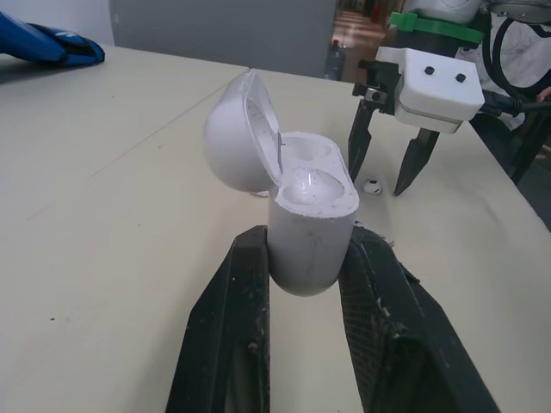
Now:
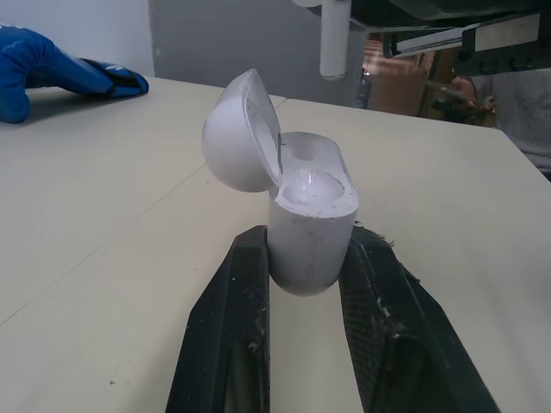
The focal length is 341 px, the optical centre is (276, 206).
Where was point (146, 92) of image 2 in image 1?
[103, 61]
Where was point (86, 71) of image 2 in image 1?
[35, 38]
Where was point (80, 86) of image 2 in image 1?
[29, 53]
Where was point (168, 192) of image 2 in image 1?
[122, 164]
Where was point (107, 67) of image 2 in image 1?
[57, 33]
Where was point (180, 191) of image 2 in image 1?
[135, 163]
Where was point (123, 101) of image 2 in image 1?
[78, 70]
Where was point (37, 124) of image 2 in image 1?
out of view
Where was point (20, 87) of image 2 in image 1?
out of view
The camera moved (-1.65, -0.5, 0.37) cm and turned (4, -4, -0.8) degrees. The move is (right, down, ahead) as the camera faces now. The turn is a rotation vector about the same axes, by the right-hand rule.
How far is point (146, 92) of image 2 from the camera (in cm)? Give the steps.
Same point in image 1: (103, 61)
Lens distortion: small
With the camera's turn undone = (103, 61) rotated by (-4, 4, 0.8) degrees = (138, 90)
Shift in x = 138 - 146 = -8 px, too small to triangulate
Estimated depth ≈ 59.1 cm
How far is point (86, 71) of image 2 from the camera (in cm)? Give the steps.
Same point in image 1: (35, 38)
Lens distortion: small
With the camera's turn undone = (35, 38) rotated by (-4, 4, 0.8) degrees = (78, 70)
Shift in x = 78 - 86 = -8 px, too small to triangulate
Estimated depth ≈ 46.5 cm
